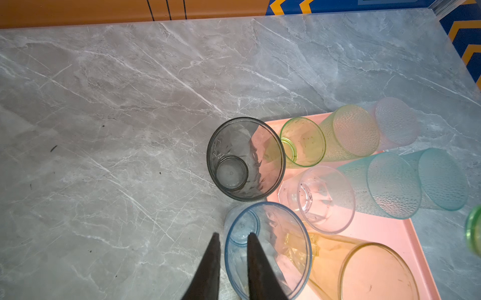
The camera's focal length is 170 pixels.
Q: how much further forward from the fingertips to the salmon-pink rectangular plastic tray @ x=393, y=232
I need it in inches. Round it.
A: 6 in
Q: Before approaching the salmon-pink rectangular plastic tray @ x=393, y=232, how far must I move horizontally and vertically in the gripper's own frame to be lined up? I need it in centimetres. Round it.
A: right: 30 cm, down: 19 cm
